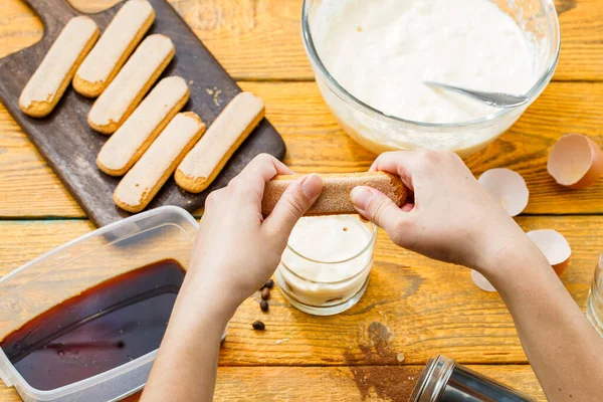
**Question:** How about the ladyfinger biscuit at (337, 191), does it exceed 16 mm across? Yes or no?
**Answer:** yes

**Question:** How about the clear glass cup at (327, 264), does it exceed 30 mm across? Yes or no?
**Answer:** yes

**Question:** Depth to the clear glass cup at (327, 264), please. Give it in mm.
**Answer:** Around 928 mm.

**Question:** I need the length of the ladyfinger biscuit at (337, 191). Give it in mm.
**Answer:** I'd say 109 mm.

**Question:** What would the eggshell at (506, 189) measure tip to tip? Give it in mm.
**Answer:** 49 mm, roughly.

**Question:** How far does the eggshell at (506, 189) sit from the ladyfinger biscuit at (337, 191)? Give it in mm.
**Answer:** Around 227 mm, point to point.

